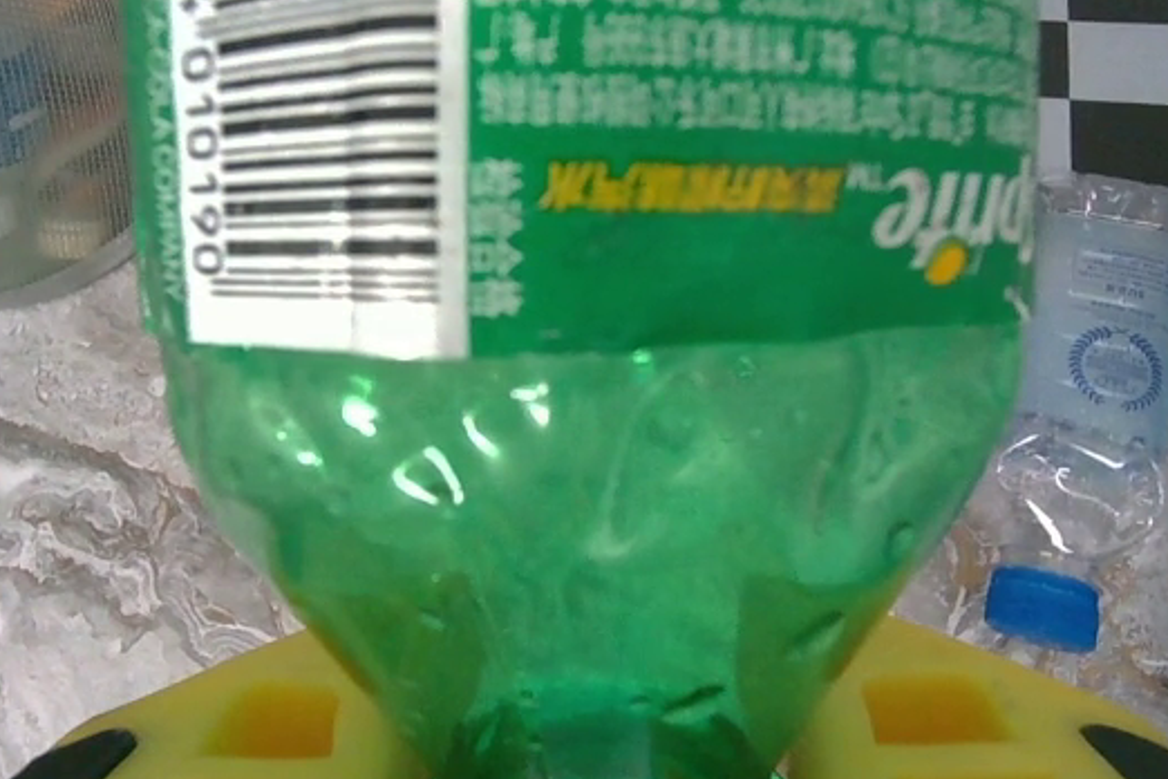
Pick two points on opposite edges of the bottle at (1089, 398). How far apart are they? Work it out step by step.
Real span ≈ 16.2 cm
Edges: (1038, 645), (1135, 182)
Span in pixels = √((1135 - 1038)² + (645 - 182)²) = 473 px
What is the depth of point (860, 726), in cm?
6.4
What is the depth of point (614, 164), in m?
0.05
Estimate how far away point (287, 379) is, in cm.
5.7
